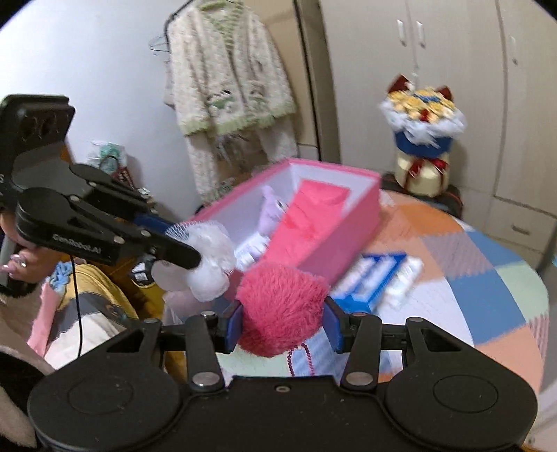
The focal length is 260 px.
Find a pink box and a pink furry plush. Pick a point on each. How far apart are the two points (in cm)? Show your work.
Pink box: at (238, 211), depth: about 46.7 cm
Pink furry plush: at (281, 298), depth: about 13.2 cm
Difference across the image: about 11.9 cm
Depth difference = 46.7 - 13.2 = 33.5 cm
Total distance = sqrt(difference across the image^2 + depth difference^2) = sqrt(11.9^2 + 33.5^2) = 35.6 cm
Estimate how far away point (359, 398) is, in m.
0.049
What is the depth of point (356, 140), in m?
1.037
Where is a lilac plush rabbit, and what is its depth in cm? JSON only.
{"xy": [273, 209], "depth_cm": 46.6}
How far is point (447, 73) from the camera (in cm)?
62.7
